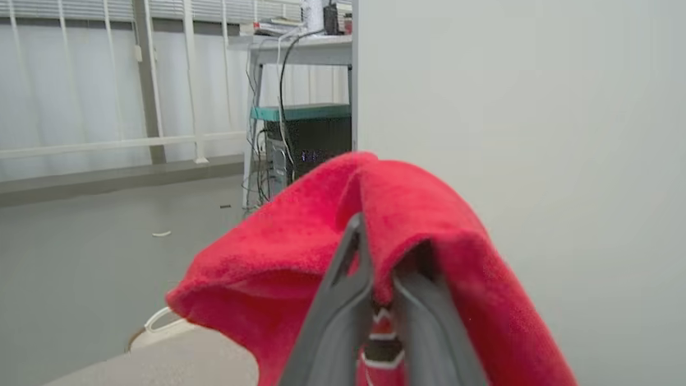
Comparing the point at (x=209, y=62) and the point at (x=126, y=265), the more distant object is the point at (x=209, y=62).
